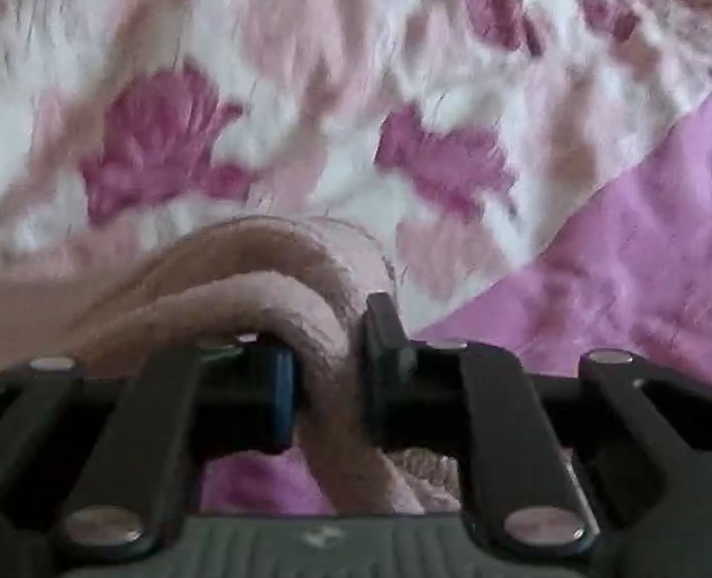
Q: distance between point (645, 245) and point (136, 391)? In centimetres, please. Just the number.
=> 35.5
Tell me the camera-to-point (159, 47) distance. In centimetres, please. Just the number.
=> 34.4
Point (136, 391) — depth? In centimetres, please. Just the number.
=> 9.0
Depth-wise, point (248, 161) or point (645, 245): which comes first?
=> point (248, 161)
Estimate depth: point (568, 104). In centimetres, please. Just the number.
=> 51.9
